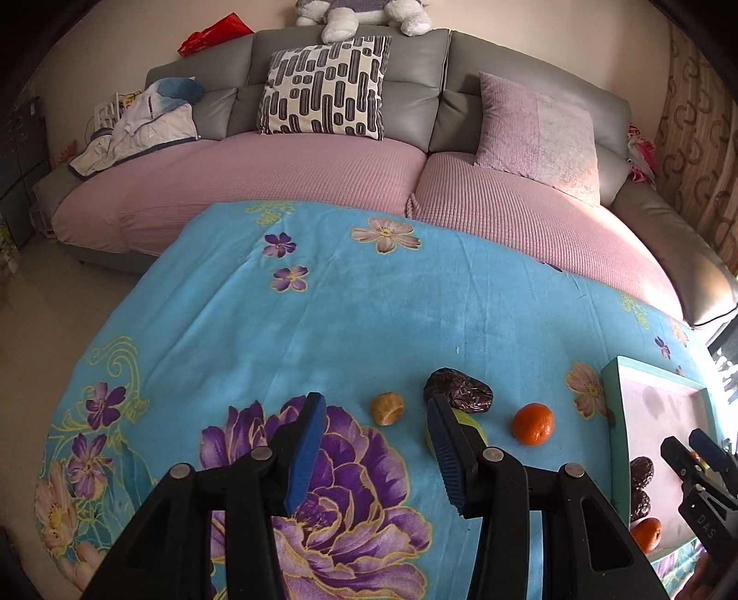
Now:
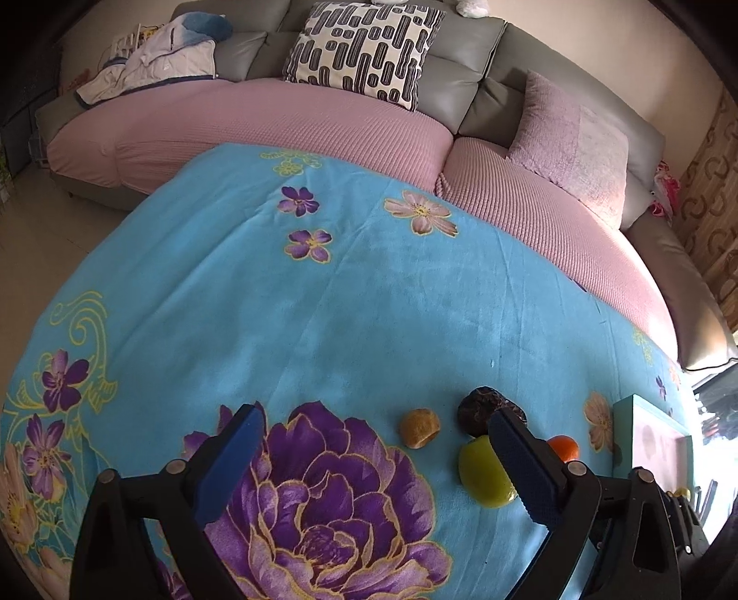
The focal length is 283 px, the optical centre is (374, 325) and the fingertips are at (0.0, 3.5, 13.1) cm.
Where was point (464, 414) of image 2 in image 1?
[426, 393]
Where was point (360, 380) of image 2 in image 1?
[336, 376]
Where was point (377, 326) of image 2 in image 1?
[348, 333]
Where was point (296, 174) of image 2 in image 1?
[275, 222]
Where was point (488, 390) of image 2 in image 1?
[447, 370]
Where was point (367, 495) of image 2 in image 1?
[345, 466]
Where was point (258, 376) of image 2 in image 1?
[256, 382]
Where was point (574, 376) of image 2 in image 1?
[551, 351]
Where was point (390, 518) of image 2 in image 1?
[367, 485]
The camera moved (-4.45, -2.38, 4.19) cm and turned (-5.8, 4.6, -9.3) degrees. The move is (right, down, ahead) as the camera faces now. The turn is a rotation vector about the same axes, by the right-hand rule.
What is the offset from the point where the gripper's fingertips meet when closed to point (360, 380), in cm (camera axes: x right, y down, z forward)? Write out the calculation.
In image 1: (336, 376)
Lens distortion: small
With the camera's turn undone = (336, 376) rotated by (5.8, -4.6, 9.3) degrees = (308, 339)
Disparity in x = 308 − 360 = -52 px
Pixels from centre = 308 − 374 = -66 px
Depth = (focal length × move right − pixels from centre × move ahead) ÷ disparity = (283 × (-4.45) − (-66) × 4.19) ÷ (-52) = (-1259.35 − (-276.54)) ÷ (-52) = -982.81 ÷ (-52) = 18.9 cm
Right of the camera = (x − centre x) × depth ÷ focal length = (360 − 374) × 18.9 ÷ 283 = -0.9 cm
Down from the camera = (y − centre y) × depth ÷ focal length = (380 − 325) × 18.9 ÷ 283 = 3.7 cm
Offset = (right, down, depth) − fingertips = (-0.9, 3.7, 18.9) − (0.0, 3.5, 13.1) = (-0.9, 0.2, 5.8) cm
Between the fingers? no
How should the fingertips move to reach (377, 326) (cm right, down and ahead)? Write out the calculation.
In image 1: (348, 333)
Lens distortion: small
With the camera's turn undone = (348, 333) rotated by (5.8, -4.6, 9.3) degrees = (326, 298)
Disparity in x = 326 − 377 = -51 px
Pixels from centre = 326 − 374 = -48 px
Depth = (focal length × move right − pixels from centre × move ahead) ÷ disparity = (283 × (-4.45) − (-48) × 4.19) ÷ (-51) = (-1259.35 − (-201.12)) ÷ (-51) = -1058.23 ÷ (-51) = 20.7 cm
Right of the camera = (x − centre x) × depth ÷ focal length = (377 − 374) × 20.7 ÷ 283 = 0.2 cm
Down from the camera = (y − centre y) × depth ÷ focal length = (326 − 325) × 20.7 ÷ 283 = 0.1 cm
Offset = (right, down, depth) − fingertips = (0.2, 0.1, 20.7) − (0.0, 3.5, 13.1) = (0.2, -3.4, 7.6) cm
Between the fingers? no
